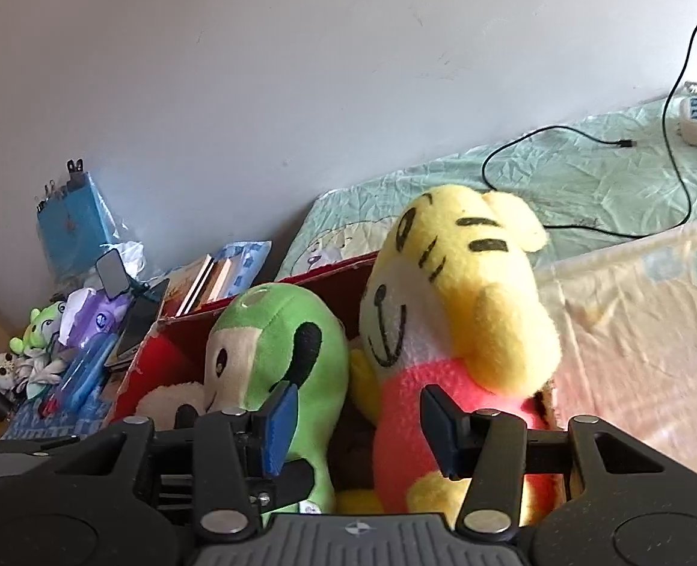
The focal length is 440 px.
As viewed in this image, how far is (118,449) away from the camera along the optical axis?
0.254 ft

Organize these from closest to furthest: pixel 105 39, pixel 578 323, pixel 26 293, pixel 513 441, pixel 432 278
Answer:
pixel 513 441, pixel 432 278, pixel 578 323, pixel 105 39, pixel 26 293

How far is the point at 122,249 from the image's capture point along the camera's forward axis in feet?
2.677

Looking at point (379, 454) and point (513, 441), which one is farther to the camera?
point (379, 454)

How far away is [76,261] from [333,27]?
0.708 meters

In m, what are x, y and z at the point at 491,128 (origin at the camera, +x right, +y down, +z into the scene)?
(0.216, -0.235, 0.628)

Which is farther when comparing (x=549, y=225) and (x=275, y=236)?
(x=275, y=236)

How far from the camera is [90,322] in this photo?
2.372 feet

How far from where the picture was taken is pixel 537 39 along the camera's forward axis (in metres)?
0.524

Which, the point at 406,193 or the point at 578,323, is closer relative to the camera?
the point at 578,323

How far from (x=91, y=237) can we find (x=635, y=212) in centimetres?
93.1

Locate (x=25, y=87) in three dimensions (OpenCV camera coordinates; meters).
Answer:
(-0.686, -0.408, 0.693)

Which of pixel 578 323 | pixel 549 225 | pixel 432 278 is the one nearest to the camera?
pixel 432 278

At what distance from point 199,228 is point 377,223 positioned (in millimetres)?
425

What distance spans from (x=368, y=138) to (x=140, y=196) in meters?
0.482

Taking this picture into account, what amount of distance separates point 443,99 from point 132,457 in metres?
0.649

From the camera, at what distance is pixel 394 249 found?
204 mm

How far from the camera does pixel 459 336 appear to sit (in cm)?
16.7

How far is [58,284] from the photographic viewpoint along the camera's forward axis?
87.9cm

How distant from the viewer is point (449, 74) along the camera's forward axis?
0.589 m

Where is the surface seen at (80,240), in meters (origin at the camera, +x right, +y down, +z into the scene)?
(-0.568, -0.089, 0.823)

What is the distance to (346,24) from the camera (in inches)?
22.29

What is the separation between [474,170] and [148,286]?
0.619 m
